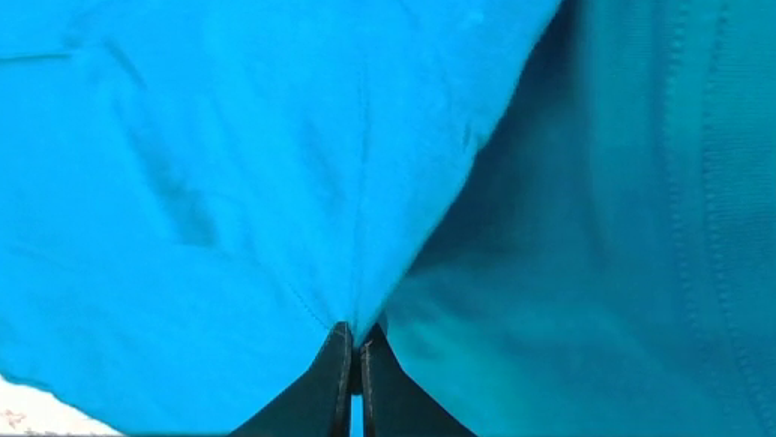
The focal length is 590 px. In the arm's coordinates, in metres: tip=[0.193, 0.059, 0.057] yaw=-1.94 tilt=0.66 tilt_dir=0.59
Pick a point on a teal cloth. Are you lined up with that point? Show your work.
Teal cloth: pixel (188, 122)
Going straight down, the gripper lands at: (440, 256)
Gap right in the picture ~ -0.104 m
Gap up in the picture ~ 0.026 m
Picture right, in the arm's axes = (cos(yaw), sin(yaw)) = (cos(-1.94), sin(-1.94)) = (-0.361, -0.933)
Picture up, in the arm's axes = (-sin(yaw), cos(yaw)) = (0.933, -0.361)
Move = gap right * picture right + gap up * picture up = -0.104 * (-0.361, -0.933) + 0.026 * (0.933, -0.361) = (0.062, 0.088) m
Goal = tip + move = (0.193, 0.059) + (0.062, 0.088) = (0.255, 0.147) m
Distance to move = sqrt(0.062**2 + 0.088**2) = 0.108 m
Lined up (within 0.02 m)? 0.108 >= 0.02, so no
